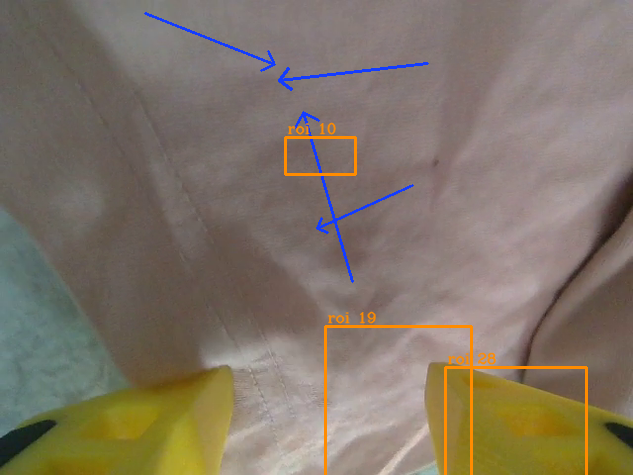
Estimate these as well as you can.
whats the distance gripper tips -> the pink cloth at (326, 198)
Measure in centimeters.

About 4.7 cm.

